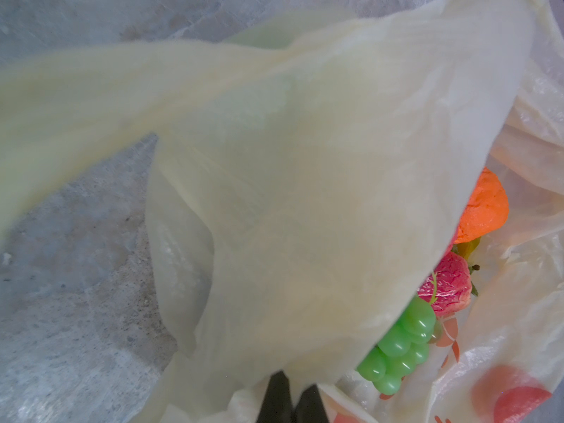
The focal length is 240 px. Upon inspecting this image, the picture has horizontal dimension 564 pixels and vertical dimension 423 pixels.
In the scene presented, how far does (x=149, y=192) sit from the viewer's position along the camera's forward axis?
0.414 feet

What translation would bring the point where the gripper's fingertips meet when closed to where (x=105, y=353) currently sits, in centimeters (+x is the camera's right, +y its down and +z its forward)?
(-8.6, 0.9, 1.8)

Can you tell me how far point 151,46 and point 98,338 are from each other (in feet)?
0.462

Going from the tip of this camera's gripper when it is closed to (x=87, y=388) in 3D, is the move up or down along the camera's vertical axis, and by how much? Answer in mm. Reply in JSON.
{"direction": "down", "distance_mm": 22}

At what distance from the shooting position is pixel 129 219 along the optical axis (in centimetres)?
12.2

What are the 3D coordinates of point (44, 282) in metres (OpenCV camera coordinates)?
(-0.103, 0.029, 0.106)

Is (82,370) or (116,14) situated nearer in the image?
(82,370)

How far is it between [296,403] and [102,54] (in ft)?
0.539

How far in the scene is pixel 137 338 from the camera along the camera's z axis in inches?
4.64

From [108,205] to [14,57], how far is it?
0.225 feet

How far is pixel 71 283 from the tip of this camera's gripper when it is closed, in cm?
10.3

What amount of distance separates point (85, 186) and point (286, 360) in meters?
0.117

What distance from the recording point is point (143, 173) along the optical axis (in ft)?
0.415

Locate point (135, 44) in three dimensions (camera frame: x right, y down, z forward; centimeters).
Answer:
(-7.7, -8.2, 13.0)

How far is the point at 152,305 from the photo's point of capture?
0.122m

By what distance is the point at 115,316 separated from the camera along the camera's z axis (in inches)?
4.54

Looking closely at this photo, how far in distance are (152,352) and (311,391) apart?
0.301ft

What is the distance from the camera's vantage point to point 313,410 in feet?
0.199

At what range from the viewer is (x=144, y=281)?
0.399ft

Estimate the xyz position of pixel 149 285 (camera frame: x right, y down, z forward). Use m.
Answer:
(-0.067, 0.035, 0.122)

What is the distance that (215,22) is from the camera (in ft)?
0.496

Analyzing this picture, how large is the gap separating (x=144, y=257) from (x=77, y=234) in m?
0.029
